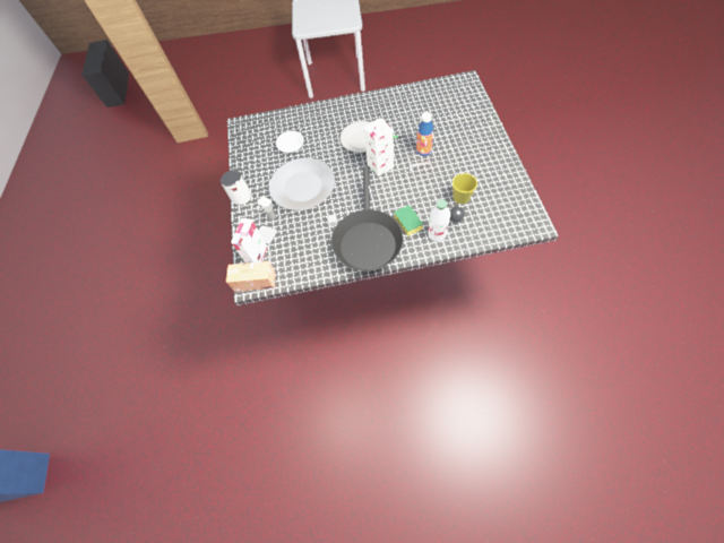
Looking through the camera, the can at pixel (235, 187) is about 1.41 m away.
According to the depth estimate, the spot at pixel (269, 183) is 1.50 m from the camera.
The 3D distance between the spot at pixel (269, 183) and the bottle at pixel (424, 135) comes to 0.60 m.
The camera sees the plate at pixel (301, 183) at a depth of 1.51 m.
